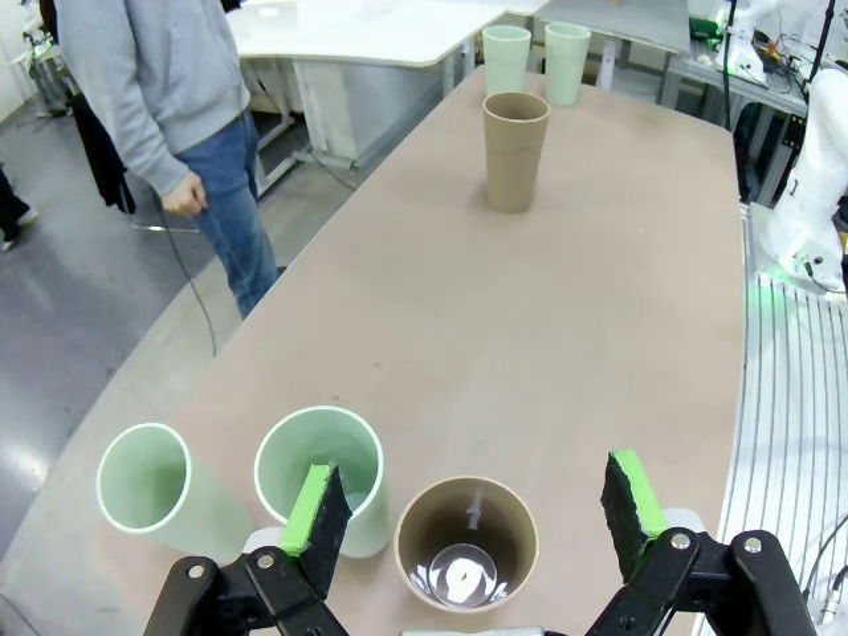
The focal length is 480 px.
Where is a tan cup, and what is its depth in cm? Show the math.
Position in the image: (520, 168)
Edge pixels: (486, 152), (541, 152)
Span in the image = 541 - 486 = 55 px
Real span ≈ 7.2 cm
Distance = focal length * real span / span in the image = 480 * 7.2 / 55 = 62.8 cm
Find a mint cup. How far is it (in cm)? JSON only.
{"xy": [505, 43], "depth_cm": 74.0}
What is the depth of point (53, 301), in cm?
187.5
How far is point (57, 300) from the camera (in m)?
1.88
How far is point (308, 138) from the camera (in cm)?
254.6
